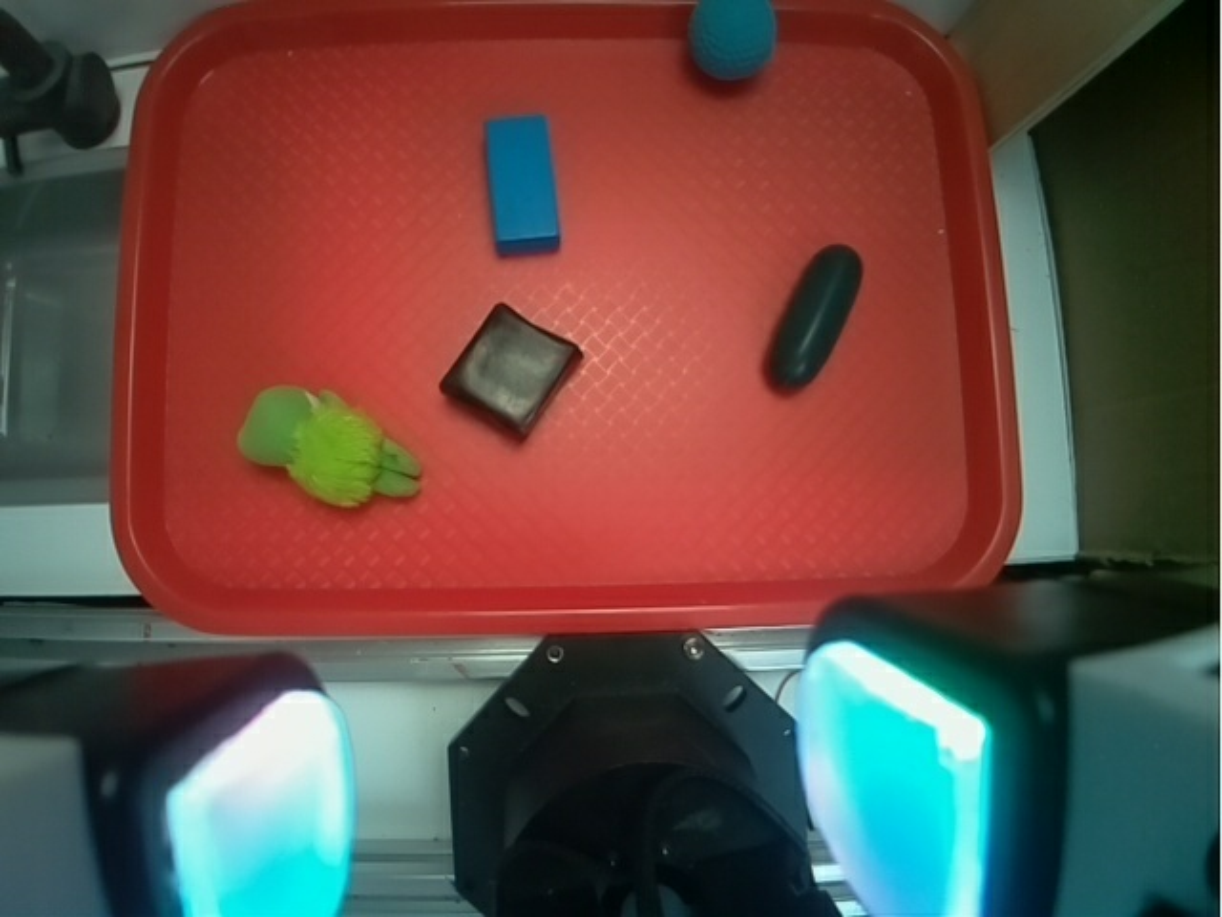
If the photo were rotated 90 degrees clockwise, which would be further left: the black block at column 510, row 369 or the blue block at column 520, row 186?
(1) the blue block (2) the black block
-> (2) the black block
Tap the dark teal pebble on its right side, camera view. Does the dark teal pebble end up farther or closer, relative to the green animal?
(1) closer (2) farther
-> (1) closer
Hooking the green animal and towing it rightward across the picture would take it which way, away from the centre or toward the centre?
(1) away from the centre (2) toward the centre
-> (2) toward the centre
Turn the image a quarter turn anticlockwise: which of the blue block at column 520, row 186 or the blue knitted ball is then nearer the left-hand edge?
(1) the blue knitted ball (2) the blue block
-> (1) the blue knitted ball
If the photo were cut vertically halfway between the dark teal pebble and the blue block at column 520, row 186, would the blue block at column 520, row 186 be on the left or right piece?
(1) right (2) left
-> (2) left
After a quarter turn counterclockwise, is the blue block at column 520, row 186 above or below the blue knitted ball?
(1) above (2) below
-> (2) below
